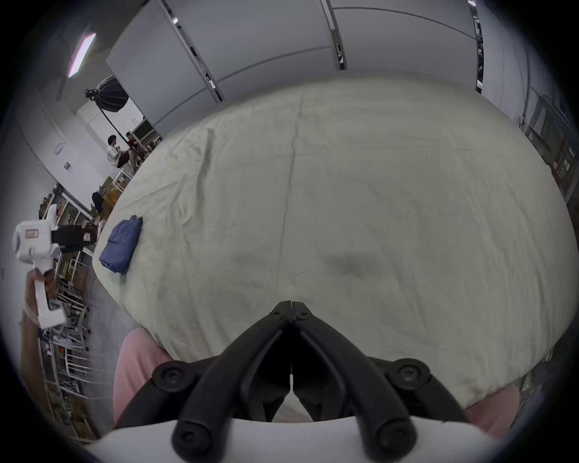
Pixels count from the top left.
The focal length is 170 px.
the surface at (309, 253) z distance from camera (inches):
7.9
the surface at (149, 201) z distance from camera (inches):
17.2
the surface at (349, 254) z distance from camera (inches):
7.3
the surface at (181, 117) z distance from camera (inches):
49.2
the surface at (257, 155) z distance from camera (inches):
13.0
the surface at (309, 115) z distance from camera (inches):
14.0
